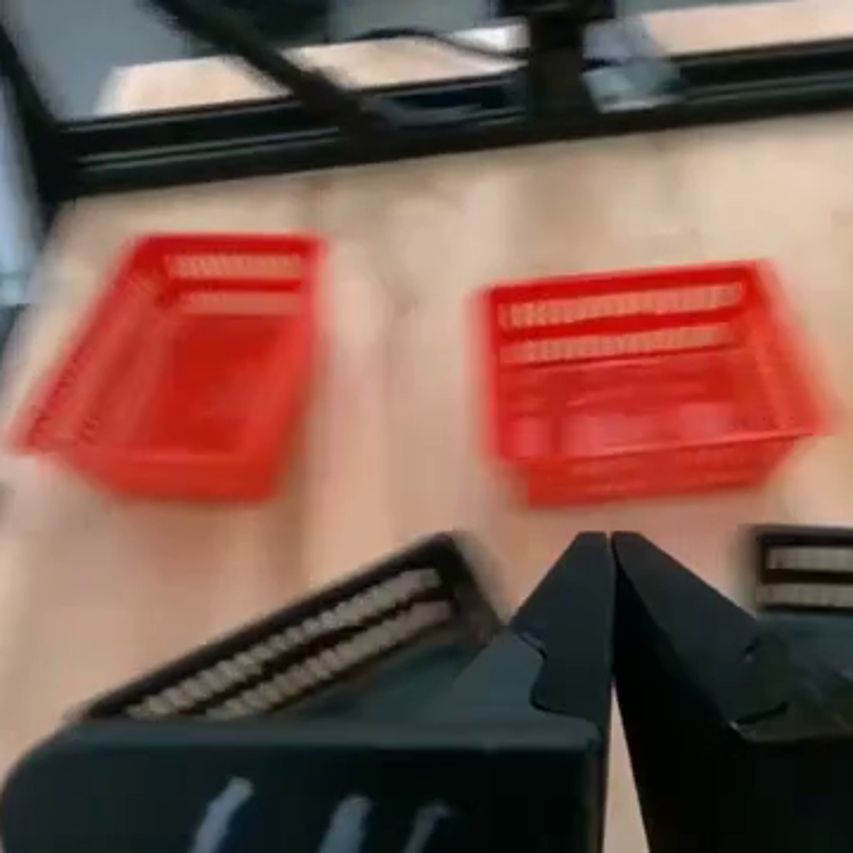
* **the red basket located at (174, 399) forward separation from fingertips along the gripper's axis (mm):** 310
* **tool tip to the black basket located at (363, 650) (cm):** 23.7
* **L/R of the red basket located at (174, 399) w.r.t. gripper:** left
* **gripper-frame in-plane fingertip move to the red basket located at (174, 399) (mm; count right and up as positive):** (-209, -76)
